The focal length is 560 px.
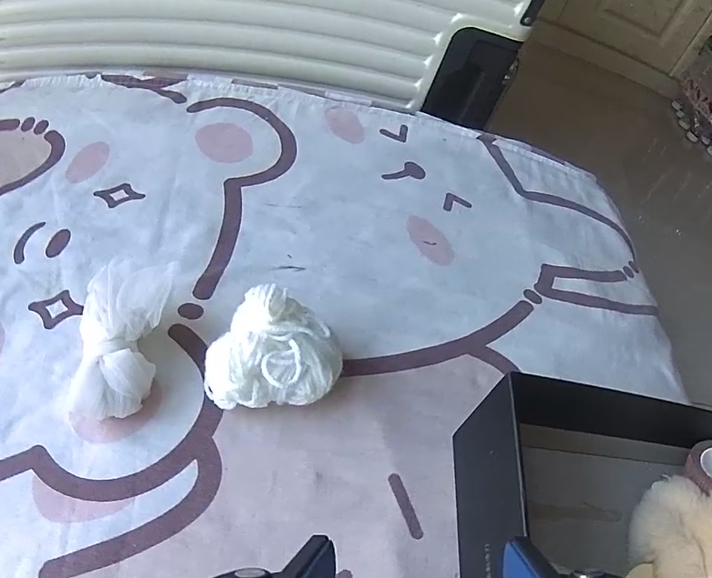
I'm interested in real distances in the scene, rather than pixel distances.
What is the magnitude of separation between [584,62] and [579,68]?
0.080 meters

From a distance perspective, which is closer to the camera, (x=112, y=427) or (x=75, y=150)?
(x=112, y=427)

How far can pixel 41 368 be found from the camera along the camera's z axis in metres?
0.274

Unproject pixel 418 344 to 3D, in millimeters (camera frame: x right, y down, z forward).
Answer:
(38, 33, 336)

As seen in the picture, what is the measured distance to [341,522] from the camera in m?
0.255

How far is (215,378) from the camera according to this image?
262mm

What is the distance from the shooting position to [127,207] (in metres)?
0.361

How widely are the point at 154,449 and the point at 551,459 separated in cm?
21.9

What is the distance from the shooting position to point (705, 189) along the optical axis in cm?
103.3

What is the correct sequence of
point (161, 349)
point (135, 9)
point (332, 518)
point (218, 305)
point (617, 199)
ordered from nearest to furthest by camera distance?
point (332, 518)
point (161, 349)
point (218, 305)
point (135, 9)
point (617, 199)

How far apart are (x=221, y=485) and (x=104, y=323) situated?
0.324 ft

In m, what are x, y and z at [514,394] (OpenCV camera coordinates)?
(0.071, 0.046, 0.241)

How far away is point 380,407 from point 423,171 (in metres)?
0.226

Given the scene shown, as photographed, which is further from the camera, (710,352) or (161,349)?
(710,352)

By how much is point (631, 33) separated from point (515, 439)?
1357 millimetres

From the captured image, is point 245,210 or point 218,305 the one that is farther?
point 245,210

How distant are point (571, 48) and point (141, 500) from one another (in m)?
1.393

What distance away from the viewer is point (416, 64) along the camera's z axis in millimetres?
472

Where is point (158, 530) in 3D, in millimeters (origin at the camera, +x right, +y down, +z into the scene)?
(-95, 107, 233)

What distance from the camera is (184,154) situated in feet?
1.332

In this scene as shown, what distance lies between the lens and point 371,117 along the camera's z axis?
473mm

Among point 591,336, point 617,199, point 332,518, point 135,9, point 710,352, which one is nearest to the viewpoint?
point 332,518

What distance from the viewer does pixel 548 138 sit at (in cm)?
93.5
